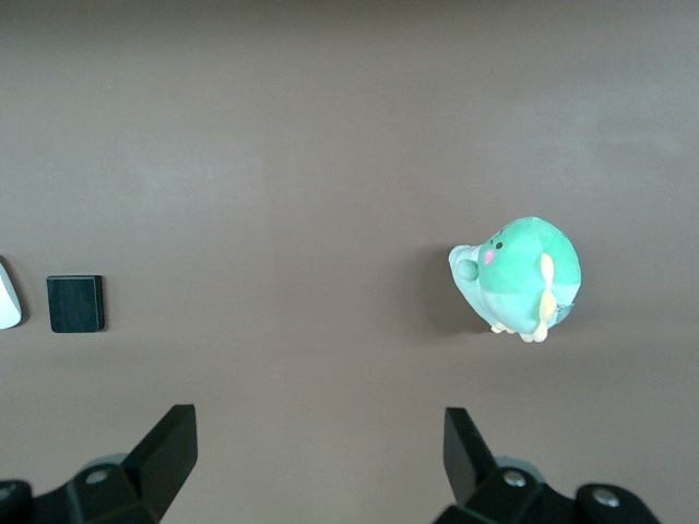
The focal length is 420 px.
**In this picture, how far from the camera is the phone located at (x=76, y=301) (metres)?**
0.613 m

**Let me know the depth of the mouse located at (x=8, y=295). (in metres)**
0.614 m

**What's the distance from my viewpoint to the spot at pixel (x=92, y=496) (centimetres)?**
9.9 cm

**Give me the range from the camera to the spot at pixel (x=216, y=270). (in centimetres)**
61.9 cm

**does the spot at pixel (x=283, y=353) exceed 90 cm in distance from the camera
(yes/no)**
no

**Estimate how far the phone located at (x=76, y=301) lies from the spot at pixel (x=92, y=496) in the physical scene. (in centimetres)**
61.7 cm

